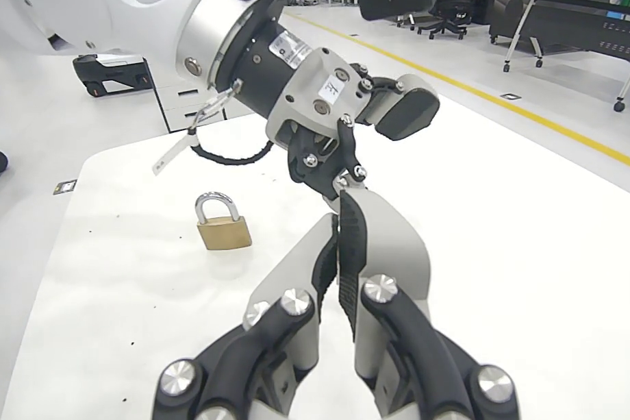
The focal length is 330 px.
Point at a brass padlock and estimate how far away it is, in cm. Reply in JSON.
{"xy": [222, 233], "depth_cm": 31.5}
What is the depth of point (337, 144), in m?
0.211
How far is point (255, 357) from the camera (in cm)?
7.4
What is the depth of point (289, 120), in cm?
20.6
